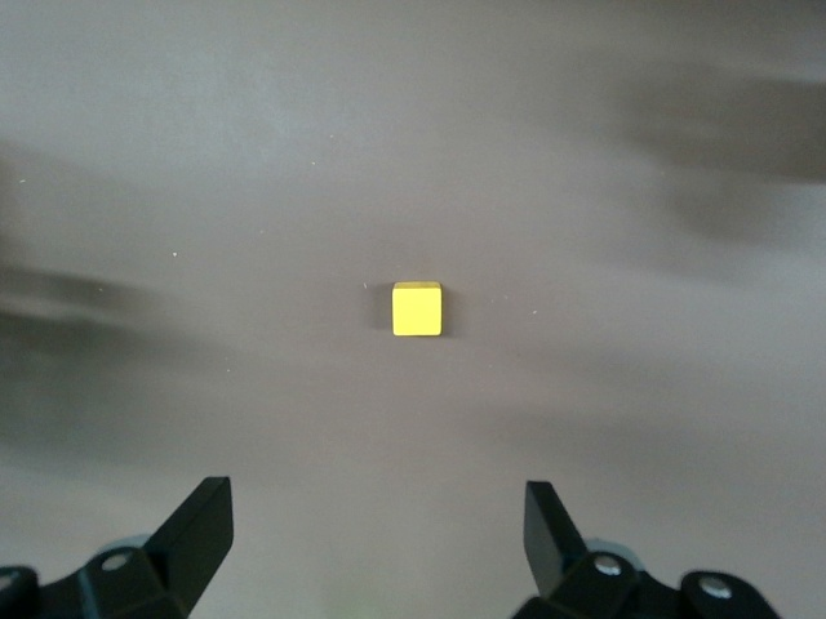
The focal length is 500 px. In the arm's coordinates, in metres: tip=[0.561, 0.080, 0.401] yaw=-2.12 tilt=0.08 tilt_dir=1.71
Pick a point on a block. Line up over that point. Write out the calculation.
Block: pixel (417, 310)
Spot straight below the gripper: (424, 311)
Error right in the image ~ -0.007 m
Error up in the image ~ 0.000 m
Image right, in the arm's axes = (cos(yaw), sin(yaw)) = (cos(-2.12), sin(-2.12)) = (-0.522, -0.853)
Image up, in the arm's axes = (-sin(yaw), cos(yaw)) = (0.853, -0.522)
Move = error right * image right + error up * image up = -0.007 * (-0.522, -0.853) + 0.000 * (0.853, -0.522) = (0.004, 0.006) m
Target = tip + move = (0.561, 0.080) + (0.004, 0.006) = (0.565, 0.086) m
Length of the move = sqrt(0.004**2 + 0.006**2) = 0.007 m
Lined up to begin with (within 0.02 m)? 0.007 < 0.02, so yes
